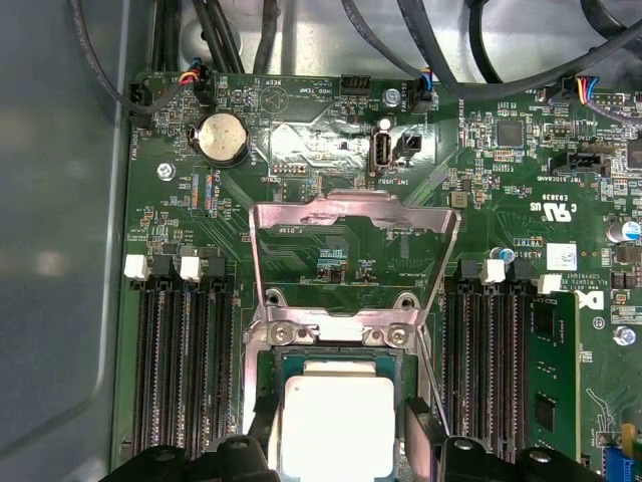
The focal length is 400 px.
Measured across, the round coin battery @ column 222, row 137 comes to 2.2 cm.
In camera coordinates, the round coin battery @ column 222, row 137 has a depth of 16.2 cm.
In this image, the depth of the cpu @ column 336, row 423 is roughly 14.9 cm.
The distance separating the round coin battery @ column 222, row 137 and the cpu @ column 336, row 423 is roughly 12.1 cm.
